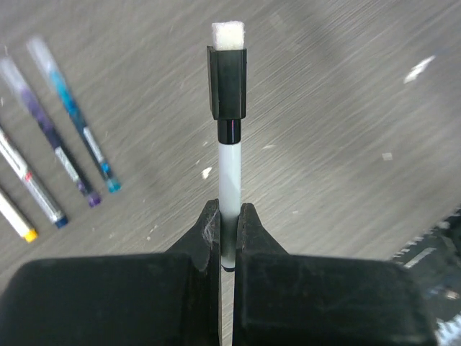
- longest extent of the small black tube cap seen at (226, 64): 0.022 metres
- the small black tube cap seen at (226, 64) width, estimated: 0.012 metres
